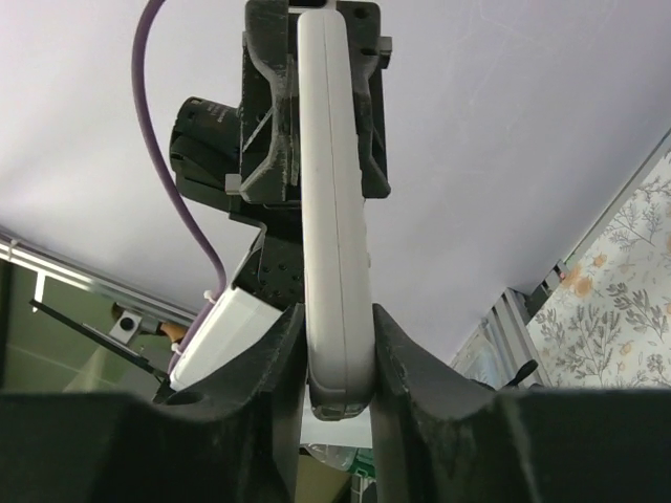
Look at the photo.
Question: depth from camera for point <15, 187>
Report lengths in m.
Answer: Depth: 0.758 meters.

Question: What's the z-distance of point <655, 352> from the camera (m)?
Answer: The depth is 0.430 meters.

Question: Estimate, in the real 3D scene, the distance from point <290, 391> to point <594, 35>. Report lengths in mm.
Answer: About 654 millimeters.

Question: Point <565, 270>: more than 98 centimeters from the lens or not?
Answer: No.

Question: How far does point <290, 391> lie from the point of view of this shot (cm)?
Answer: Close to 10.1 centimeters.

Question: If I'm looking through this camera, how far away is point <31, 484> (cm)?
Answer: Somewhere near 3.0 centimeters.

